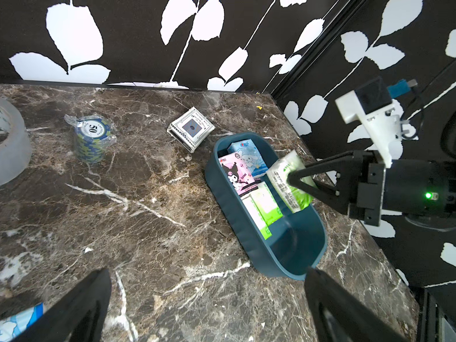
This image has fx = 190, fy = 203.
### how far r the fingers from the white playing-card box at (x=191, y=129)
approximately 12.8 inches

